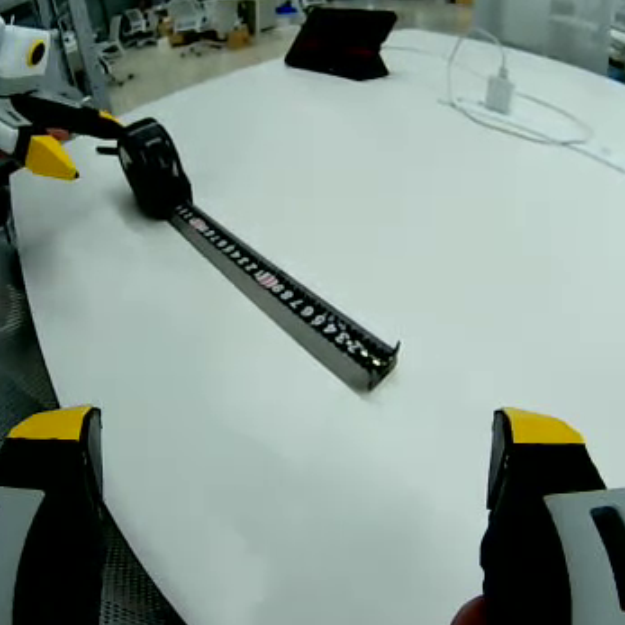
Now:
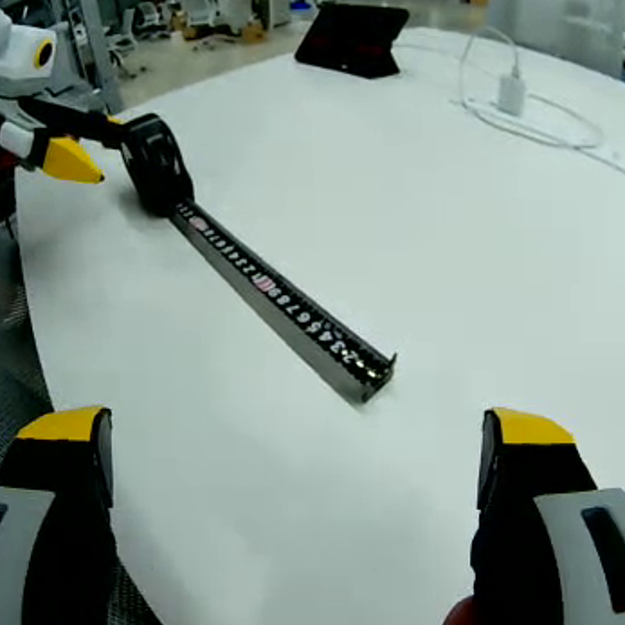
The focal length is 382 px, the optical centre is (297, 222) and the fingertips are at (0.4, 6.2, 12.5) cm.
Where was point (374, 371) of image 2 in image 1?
[378, 359]
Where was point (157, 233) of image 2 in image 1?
[156, 233]
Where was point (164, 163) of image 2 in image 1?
[163, 165]
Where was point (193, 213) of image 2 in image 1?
[193, 214]
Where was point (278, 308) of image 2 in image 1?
[281, 303]
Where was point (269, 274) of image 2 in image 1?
[271, 271]
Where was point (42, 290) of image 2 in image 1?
[41, 292]
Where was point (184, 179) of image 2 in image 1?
[183, 181]
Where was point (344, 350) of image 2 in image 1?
[349, 340]
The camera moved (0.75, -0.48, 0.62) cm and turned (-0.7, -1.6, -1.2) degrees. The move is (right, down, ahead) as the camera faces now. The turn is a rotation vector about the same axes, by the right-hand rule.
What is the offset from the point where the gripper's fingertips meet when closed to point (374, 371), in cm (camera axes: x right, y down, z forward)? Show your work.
Match in image 1: (378, 359)
Lens distortion: small
Without the rotation = (378, 359) rotated by (0.7, 1.6, 1.2) degrees = (386, 356)
Disparity in y = 356 - 371 = -15 px
Pixels from centre = 356 - 222 = 134 px
Depth = (focal length · move down - pixels from centre · move ahead) / disparity = (382 · (-0.48) - 134 · 0.62) / (-15) = (-183.36 - 83.08) / (-15) = -266.44 / (-15) = 17.8 cm
Right of the camera ≈ 3.8 cm
Down from the camera ≈ 7.4 cm
Offset = (right, down, depth) - fingertips = (3.8, 7.4, 17.8) - (0.4, 6.2, 12.5) = (3.4, 1.2, 5.3) cm
Is that point where the fingertips would close? no
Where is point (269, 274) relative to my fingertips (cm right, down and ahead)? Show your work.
Match in image 1: (271, 271)
Lens distortion: small
Without the rotation = (271, 271) rotated by (0.7, 1.6, 1.2) degrees = (281, 266)
Disparity in x = 281 - 269 = 12 px
Pixels from centre = 281 - 297 = -16 px
Depth = (focal length · move right - pixels from centre · move ahead) / disparity = (382 · 0.75 - (-16) · 0.62) / 12 = (286.5 - (-9.92)) / 12 = 296.42 / 12 = 24.7 cm
Right of the camera = (x - centre x) · depth / focal length = (269 - 297) · 24.7 / 382 = -1.8 cm
Down from the camera = (y - centre y) · depth / focal length = (274 - 222) · 24.7 / 382 = 3.4 cm
Offset = (right, down, depth) - fingertips = (-1.8, 3.4, 24.7) - (0.4, 6.2, 12.5) = (-2.2, -2.8, 12.2) cm
Is that point where the fingertips would close? no
